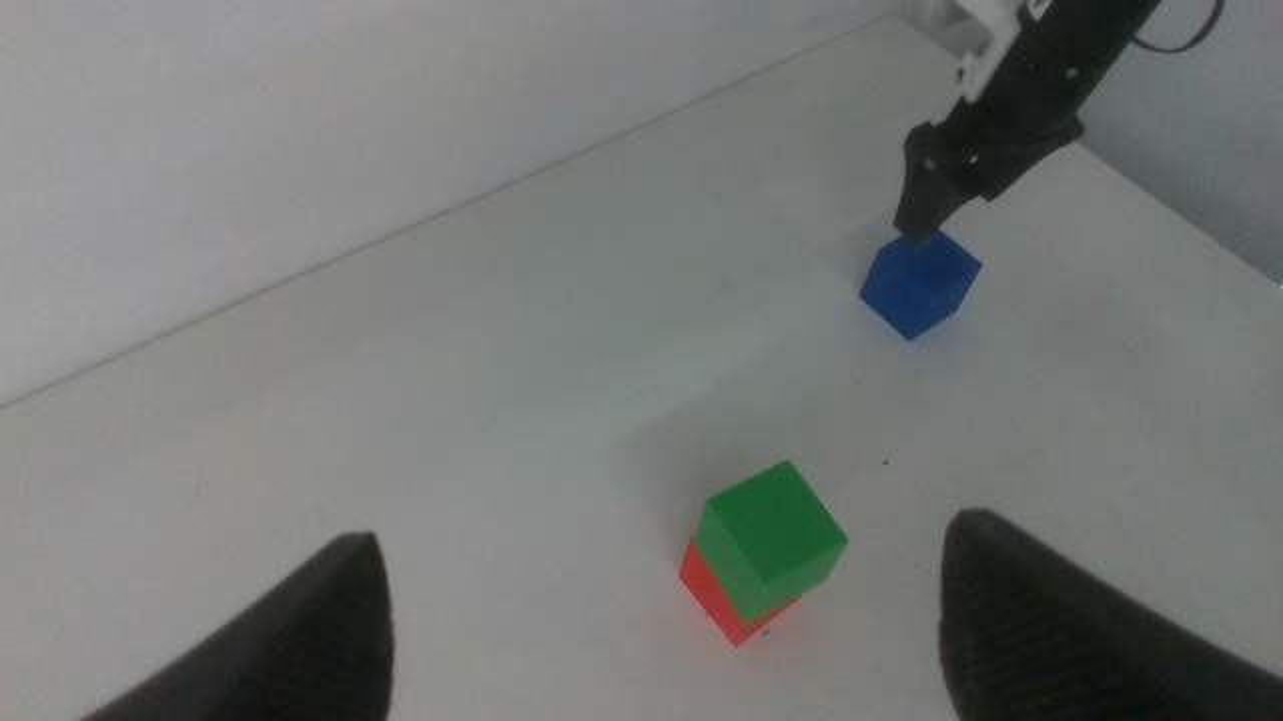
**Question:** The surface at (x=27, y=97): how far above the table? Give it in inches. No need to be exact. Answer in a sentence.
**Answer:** Measured up from the table, the surface at (x=27, y=97) is at 8 in.

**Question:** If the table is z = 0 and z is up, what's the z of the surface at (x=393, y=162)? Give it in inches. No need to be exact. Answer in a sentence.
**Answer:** Measured up from the table, the surface at (x=393, y=162) is at 3 in.

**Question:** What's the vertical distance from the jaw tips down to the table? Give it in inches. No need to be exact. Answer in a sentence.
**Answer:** The tool tip's height over the table is 15 in.

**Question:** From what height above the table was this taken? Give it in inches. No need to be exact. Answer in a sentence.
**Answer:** The camera is 19 in above the table.

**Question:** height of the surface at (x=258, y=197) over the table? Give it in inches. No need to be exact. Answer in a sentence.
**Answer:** The surface at (x=258, y=197) is 4 in above the table.

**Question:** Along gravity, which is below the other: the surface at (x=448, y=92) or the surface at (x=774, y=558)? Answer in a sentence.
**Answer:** Of the surface at (x=448, y=92) and the surface at (x=774, y=558), the surface at (x=774, y=558) is lower.

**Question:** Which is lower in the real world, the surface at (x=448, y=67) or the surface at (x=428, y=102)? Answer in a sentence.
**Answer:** Of the surface at (x=448, y=67) and the surface at (x=428, y=102), the surface at (x=428, y=102) is lower.

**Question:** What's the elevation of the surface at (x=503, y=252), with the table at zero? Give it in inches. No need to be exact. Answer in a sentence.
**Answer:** Relative to the table, the height of the surface at (x=503, y=252) is 0 in.

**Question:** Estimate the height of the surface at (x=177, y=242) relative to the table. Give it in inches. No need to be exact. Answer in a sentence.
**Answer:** Relative to the table, the height of the surface at (x=177, y=242) is 3 in.

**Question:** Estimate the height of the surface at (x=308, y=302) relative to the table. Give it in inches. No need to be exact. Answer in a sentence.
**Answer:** Relative to the table, the height of the surface at (x=308, y=302) is 0 in.

